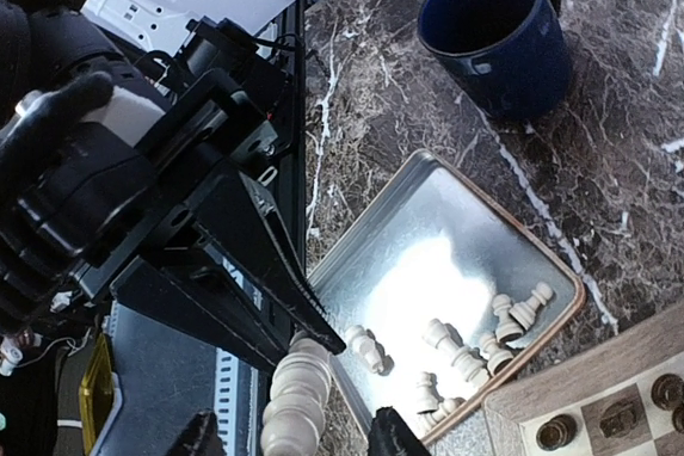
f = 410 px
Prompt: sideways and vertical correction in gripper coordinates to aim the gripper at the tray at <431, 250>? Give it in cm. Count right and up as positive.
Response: [9.6, -5.2]

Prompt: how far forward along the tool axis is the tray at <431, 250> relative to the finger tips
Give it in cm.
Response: 18.0

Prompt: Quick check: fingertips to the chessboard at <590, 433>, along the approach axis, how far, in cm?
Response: 2.2

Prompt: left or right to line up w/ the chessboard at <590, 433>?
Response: right

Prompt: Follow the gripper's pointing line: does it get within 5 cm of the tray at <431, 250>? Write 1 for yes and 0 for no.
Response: 0

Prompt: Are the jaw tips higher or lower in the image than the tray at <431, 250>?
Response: lower

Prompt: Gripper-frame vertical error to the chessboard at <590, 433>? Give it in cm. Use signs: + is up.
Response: -6.6

